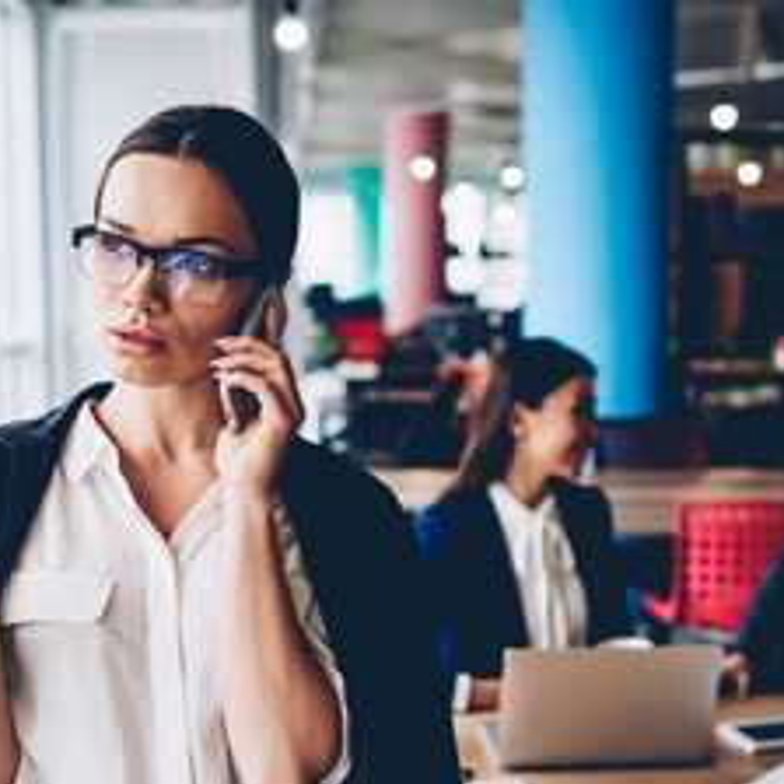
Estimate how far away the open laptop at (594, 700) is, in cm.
219.3
